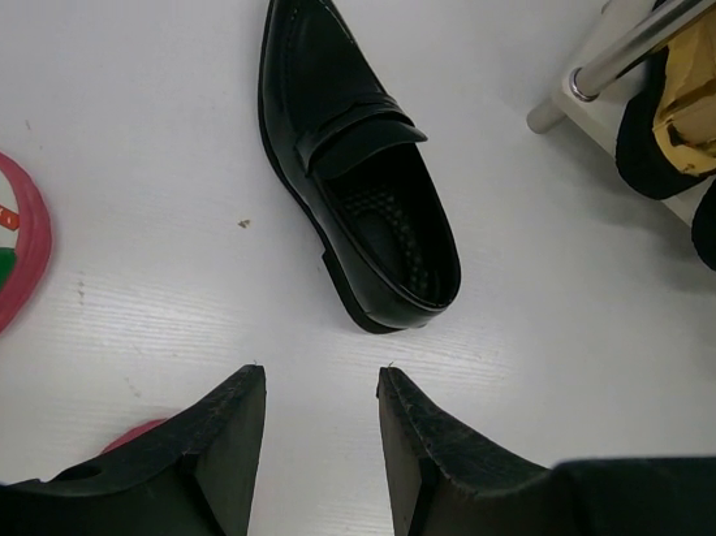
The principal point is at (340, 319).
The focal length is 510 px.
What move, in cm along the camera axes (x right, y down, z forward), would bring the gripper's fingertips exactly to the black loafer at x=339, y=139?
(0.4, -14.1, 20.5)
